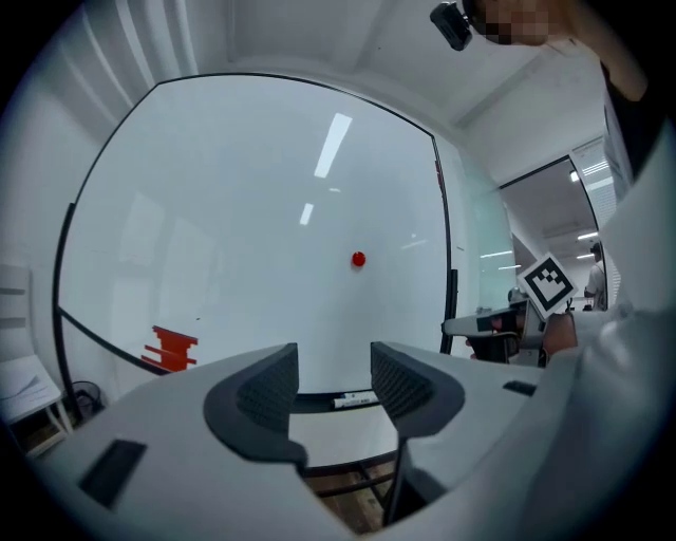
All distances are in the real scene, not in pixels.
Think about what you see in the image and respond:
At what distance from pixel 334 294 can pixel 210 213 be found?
290mm

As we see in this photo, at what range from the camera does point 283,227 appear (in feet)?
0.96

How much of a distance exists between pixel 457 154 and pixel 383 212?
1.57m

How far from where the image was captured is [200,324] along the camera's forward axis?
0.750 ft

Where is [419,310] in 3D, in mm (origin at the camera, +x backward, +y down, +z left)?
(-365, 107, -209)

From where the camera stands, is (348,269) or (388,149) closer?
(348,269)

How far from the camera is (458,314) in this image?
829 mm

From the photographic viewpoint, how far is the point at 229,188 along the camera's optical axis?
0.27m

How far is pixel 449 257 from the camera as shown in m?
0.42

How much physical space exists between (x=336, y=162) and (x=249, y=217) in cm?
23.8

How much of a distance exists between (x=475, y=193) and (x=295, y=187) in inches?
60.95

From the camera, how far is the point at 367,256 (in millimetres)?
337

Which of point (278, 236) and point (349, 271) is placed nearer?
point (278, 236)

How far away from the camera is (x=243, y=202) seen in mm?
276

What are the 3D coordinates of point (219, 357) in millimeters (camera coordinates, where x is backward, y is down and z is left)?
(-231, 165, 213)

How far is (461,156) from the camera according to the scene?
3.636 ft

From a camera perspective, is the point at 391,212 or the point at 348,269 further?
the point at 391,212

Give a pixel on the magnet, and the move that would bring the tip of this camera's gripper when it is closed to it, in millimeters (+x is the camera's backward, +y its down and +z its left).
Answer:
[358,259], offset (-217, -70, -39)
